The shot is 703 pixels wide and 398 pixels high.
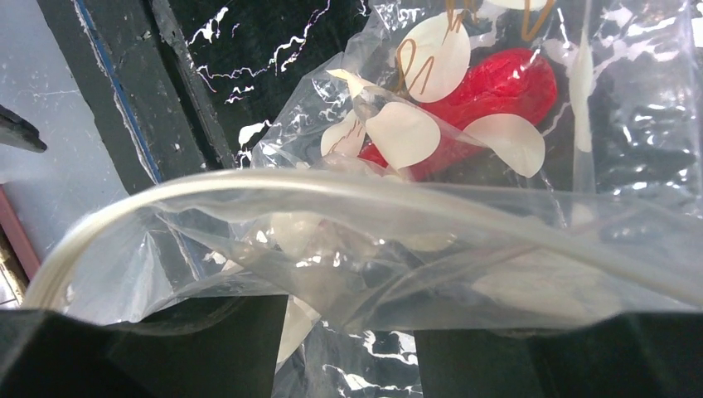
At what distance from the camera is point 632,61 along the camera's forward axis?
118 millimetres

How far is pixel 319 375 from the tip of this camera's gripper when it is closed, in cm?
15.9

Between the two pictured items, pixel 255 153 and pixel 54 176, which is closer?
pixel 255 153

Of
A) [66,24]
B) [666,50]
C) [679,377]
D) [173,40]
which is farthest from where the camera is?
[66,24]

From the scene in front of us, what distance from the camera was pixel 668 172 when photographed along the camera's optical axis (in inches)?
4.80

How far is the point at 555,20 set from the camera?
0.409 feet

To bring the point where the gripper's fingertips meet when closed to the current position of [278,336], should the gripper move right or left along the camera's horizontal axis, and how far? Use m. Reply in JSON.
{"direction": "left", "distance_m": 0.024}

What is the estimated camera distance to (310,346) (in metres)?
0.258

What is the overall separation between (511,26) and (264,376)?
0.482ft

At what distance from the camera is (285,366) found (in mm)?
286

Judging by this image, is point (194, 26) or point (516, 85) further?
point (194, 26)

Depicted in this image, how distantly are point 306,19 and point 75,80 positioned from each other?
255mm

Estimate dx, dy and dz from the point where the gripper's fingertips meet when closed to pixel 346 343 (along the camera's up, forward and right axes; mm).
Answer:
(-74, 87, -2)

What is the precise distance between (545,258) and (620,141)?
50 mm

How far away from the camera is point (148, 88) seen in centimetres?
26.4

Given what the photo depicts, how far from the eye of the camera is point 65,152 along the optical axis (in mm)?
366

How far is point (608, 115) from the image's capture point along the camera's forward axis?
0.412 feet

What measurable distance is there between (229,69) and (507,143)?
166 mm

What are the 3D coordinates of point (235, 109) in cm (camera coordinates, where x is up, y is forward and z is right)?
(5.7, 22.2, -7.2)

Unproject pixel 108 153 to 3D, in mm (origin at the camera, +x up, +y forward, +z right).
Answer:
(44, 319, -218)

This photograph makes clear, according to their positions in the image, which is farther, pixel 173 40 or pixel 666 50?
pixel 173 40

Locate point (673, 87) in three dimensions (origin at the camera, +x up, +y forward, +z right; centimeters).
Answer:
(3.7, 11.5, 10.4)

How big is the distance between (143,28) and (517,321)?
0.952ft

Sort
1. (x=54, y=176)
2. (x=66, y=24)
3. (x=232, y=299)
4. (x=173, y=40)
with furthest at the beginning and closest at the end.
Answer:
(x=54, y=176) → (x=66, y=24) → (x=173, y=40) → (x=232, y=299)

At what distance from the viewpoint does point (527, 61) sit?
118 mm

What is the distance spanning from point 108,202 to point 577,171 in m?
0.390

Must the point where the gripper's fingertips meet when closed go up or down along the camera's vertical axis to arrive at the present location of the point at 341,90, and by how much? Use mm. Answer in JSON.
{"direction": "up", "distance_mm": 74}
